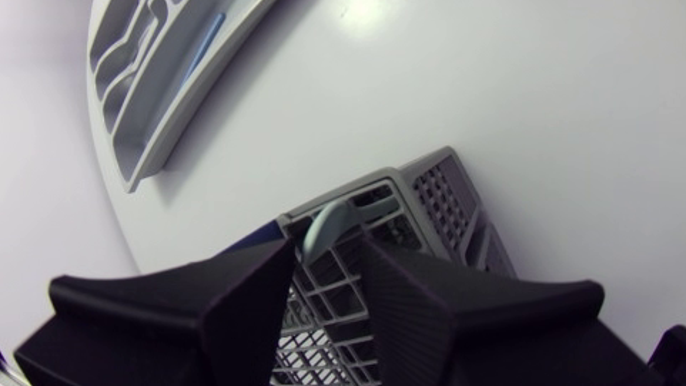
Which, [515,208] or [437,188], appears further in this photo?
[515,208]

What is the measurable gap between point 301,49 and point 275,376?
0.843 ft

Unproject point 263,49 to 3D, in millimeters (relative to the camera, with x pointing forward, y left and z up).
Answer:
(277, 75, 135)

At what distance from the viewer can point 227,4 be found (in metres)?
0.282

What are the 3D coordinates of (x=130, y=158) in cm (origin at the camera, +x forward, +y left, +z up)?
(39.1, 30.5, 4.2)

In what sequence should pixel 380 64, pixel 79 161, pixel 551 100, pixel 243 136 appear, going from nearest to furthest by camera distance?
pixel 551 100 < pixel 380 64 < pixel 243 136 < pixel 79 161

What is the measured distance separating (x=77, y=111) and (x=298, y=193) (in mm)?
693

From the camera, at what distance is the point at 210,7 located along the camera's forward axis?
0.281 meters

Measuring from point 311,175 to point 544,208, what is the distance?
19.2 cm

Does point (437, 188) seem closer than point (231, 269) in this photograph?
No

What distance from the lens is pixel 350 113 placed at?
25.1 centimetres

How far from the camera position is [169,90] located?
14.12 inches

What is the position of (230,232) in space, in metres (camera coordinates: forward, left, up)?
(0.360, 0.130, -0.048)

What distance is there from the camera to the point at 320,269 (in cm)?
14.5

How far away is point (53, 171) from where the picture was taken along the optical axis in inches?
19.18

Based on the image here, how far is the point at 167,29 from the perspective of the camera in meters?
0.274

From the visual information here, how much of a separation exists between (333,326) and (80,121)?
792 millimetres

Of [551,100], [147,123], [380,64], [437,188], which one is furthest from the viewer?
[147,123]

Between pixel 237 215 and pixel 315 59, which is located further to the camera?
pixel 237 215

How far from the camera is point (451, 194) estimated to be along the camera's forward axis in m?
0.162

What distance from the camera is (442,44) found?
0.202 metres

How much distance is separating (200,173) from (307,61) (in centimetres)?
20.0

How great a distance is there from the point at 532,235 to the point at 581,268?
1.99 inches
